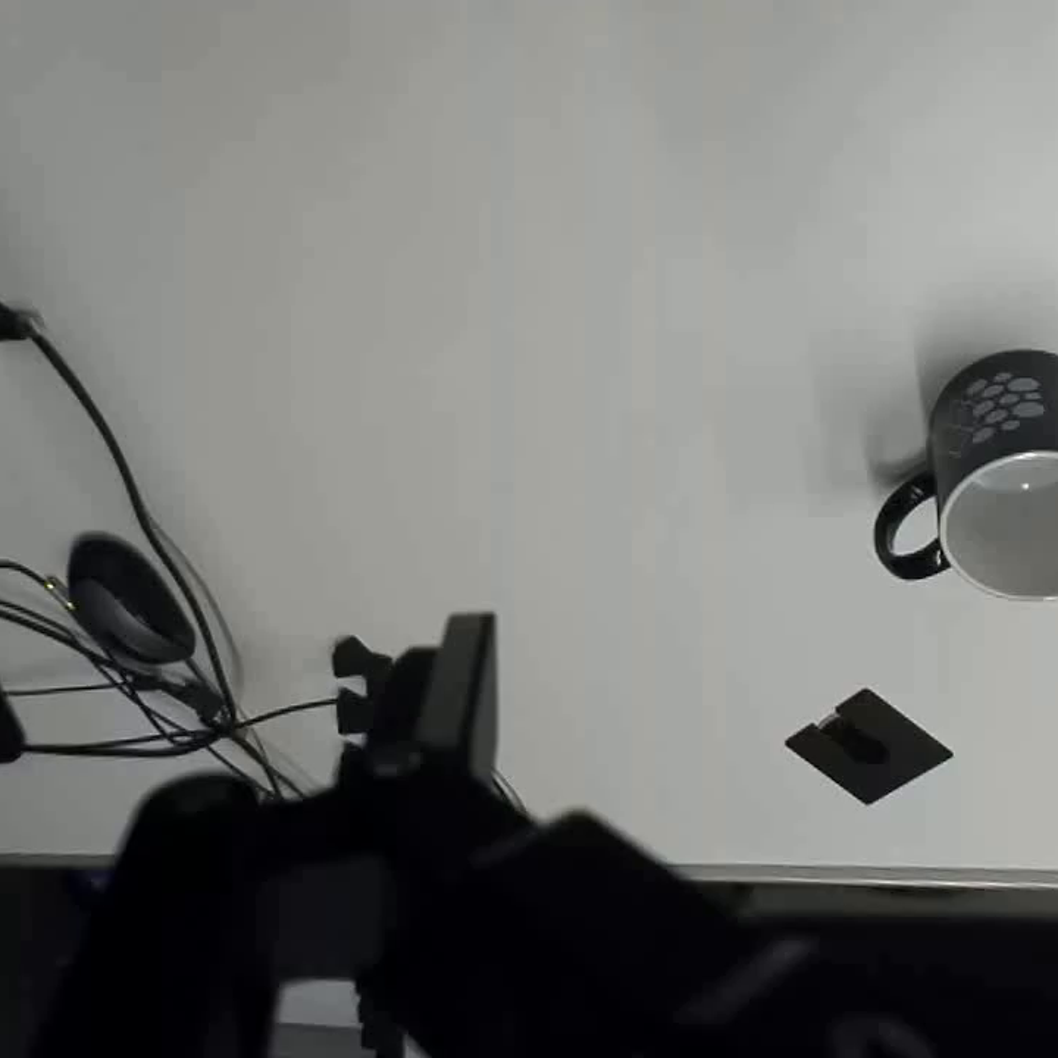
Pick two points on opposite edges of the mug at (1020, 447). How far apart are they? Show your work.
Physical size ≈ 11.9 cm
Edge pixels: (994, 594), (1038, 351)
Apparent size = sqrt((1038 - 994)^2 + (594 - 351)^2) = 247 px
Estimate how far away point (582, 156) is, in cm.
53.1
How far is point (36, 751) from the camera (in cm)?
99.4
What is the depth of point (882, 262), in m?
0.53
